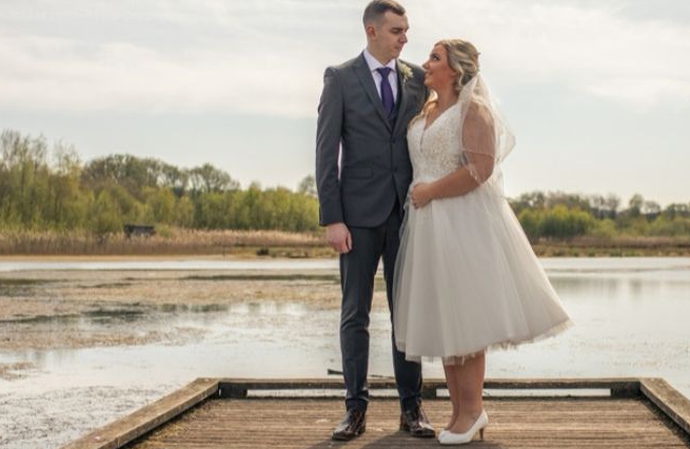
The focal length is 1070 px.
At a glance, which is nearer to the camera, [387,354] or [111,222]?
[387,354]

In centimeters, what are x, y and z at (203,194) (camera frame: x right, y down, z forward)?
(-1008, -216, 7774)

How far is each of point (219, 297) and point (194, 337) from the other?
23.1 feet

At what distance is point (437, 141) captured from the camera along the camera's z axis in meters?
4.73

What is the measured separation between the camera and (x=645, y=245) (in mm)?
69567

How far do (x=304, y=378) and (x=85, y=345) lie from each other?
19.7ft

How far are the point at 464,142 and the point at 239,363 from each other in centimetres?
597

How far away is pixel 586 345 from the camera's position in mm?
11908

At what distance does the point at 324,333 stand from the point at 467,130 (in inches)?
341

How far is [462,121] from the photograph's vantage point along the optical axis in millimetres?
4684

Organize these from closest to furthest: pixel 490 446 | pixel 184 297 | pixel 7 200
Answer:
pixel 490 446
pixel 184 297
pixel 7 200

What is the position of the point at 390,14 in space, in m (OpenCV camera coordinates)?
(0.21, -0.97, 4.96)

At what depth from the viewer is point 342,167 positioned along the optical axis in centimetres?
501

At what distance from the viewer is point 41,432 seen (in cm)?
694

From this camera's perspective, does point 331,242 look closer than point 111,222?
Yes

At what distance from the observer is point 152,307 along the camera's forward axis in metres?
17.2

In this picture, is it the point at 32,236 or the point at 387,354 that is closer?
the point at 387,354

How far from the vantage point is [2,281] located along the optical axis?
24.7 metres

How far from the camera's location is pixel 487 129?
15.3 ft

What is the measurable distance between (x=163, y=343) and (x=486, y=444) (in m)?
7.80

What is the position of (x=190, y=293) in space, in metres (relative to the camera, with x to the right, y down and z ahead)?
(-2.94, 1.31, 20.70)

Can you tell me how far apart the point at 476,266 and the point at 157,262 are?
34.1 metres

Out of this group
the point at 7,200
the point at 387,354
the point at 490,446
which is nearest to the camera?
the point at 490,446
